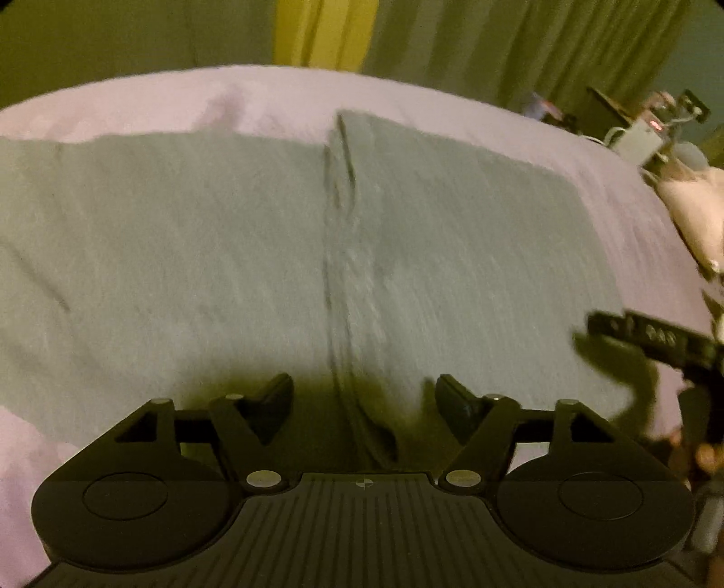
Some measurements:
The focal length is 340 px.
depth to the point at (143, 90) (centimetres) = 28
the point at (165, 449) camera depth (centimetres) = 6
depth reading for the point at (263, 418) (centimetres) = 11
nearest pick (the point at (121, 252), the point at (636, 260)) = point at (121, 252)
